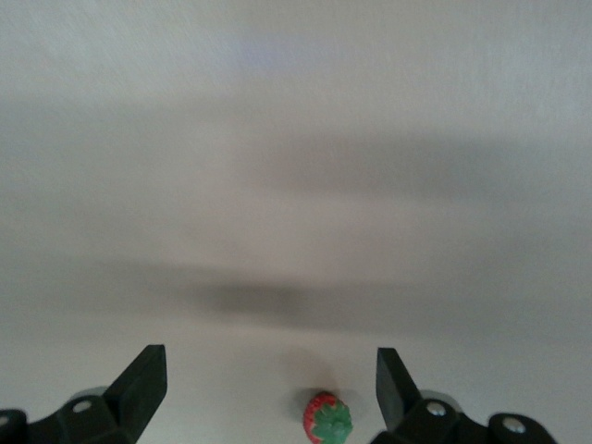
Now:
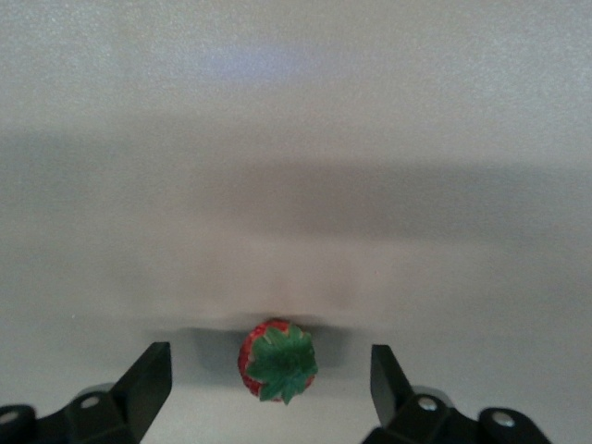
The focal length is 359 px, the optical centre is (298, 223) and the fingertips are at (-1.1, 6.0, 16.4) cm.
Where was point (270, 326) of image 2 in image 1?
[324, 402]
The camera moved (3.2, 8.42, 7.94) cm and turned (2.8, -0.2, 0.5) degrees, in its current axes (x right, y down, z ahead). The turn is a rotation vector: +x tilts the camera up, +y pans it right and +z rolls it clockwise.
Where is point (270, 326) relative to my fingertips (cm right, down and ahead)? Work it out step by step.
Match in image 1: (324, 402)
Lens distortion: small
Without the rotation = (324, 402) rotated by (-2.8, 0.2, -0.5) degrees = (328, 424)
Shift in y = 424 - 326 = 98 px
Pixels from centre = 424 - 223 = 201 px
Depth = (focal length * move down - pixels from centre * move ahead) / shift = (359 * 8.42 - 201 * 7.94) / 98 = (3022.78 - 1595.94) / 98 = 1426.84 / 98 = 14.6 cm
Right of the camera = (x - centre x) * depth / focal length = (270 - 298) * 14.6 / 359 = -1.1 cm
Down from the camera = (y - centre y) * depth / focal length = (326 - 223) * 14.6 / 359 = 4.2 cm
Offset = (right, down, depth) - fingertips = (-1.1, 4.2, 14.6) - (-1.1, 6.0, 16.4) = (0.0, -1.8, -1.8) cm
Between the fingers? no
